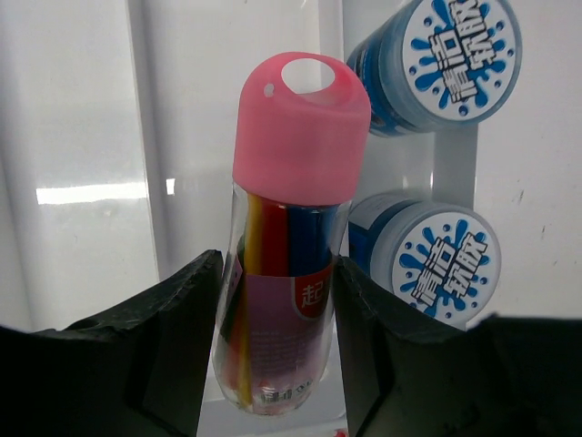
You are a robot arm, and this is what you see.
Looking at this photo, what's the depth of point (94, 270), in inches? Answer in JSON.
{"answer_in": 8.1}

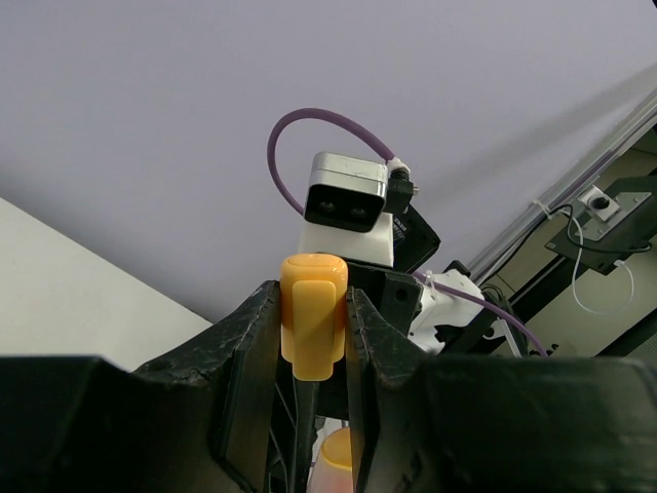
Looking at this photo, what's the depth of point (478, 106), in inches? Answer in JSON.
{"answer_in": 25.6}

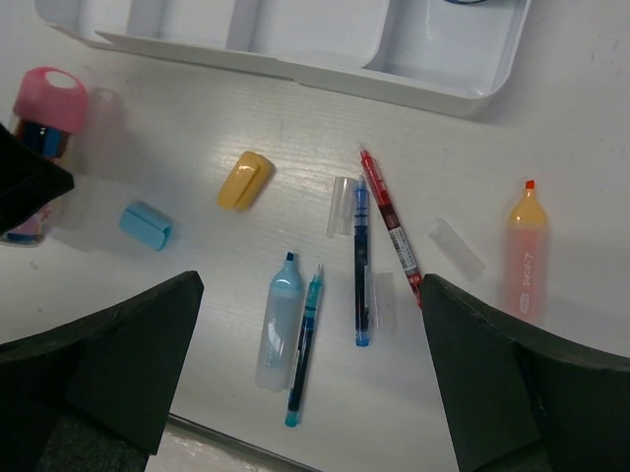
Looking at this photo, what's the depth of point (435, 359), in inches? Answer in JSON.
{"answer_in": 5.1}

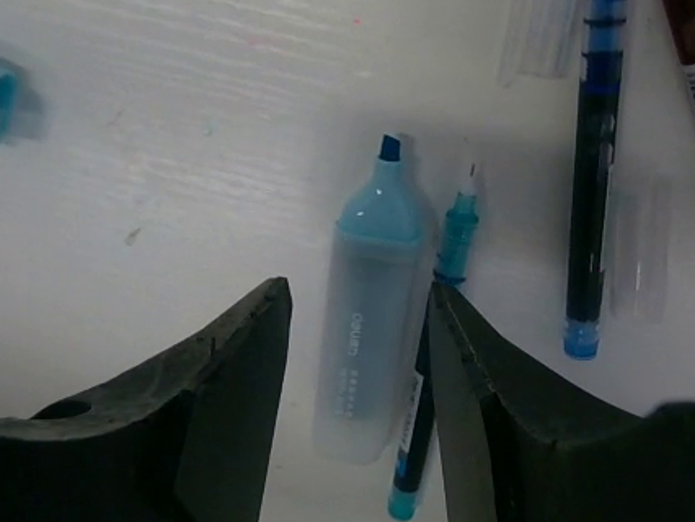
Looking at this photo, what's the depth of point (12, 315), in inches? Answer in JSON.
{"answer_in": 8.2}

